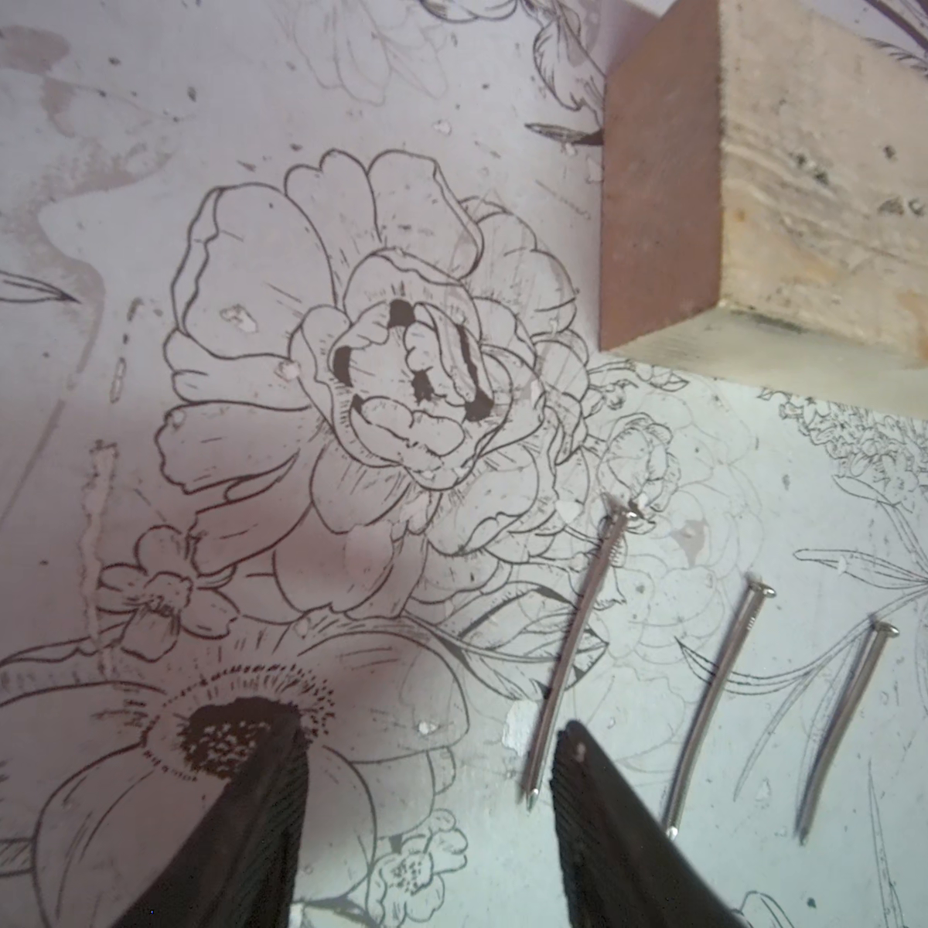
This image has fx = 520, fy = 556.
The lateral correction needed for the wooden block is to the right.
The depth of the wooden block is 129 mm.
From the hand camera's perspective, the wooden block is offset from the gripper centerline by 73 mm up.
